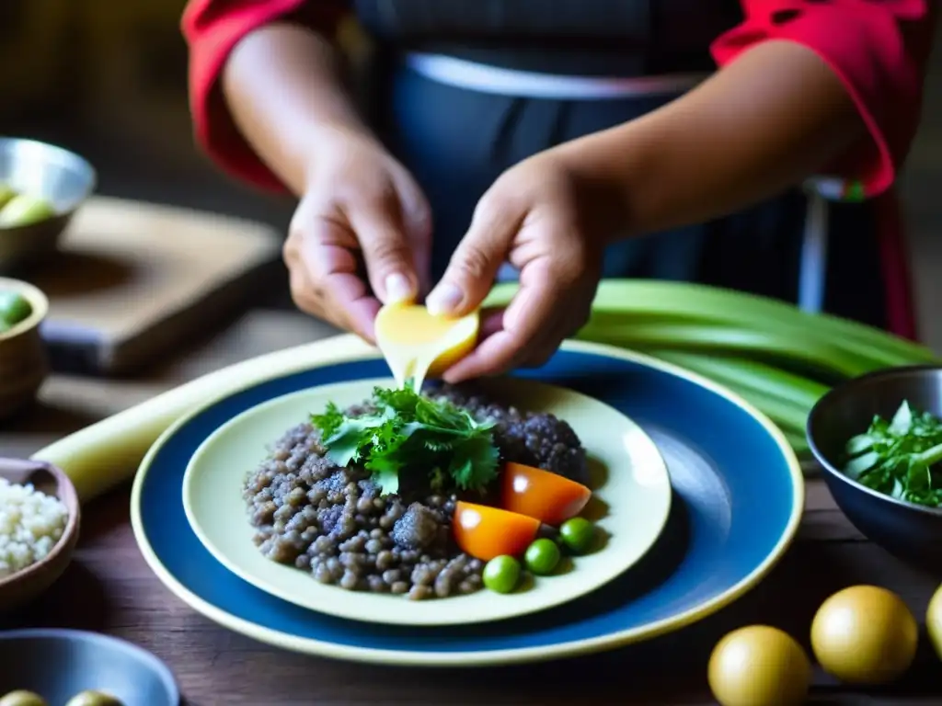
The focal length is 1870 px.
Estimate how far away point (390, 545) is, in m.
0.867
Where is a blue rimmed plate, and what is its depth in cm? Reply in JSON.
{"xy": [626, 611], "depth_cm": 82.8}
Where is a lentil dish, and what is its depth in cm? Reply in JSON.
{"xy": [398, 520], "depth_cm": 87.3}
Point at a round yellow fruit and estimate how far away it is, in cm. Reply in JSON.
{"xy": [865, 635], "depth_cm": 79.7}
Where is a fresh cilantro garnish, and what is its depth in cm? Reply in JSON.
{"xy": [413, 441], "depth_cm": 89.5}
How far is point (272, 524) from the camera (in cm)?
88.8
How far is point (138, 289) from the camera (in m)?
1.211
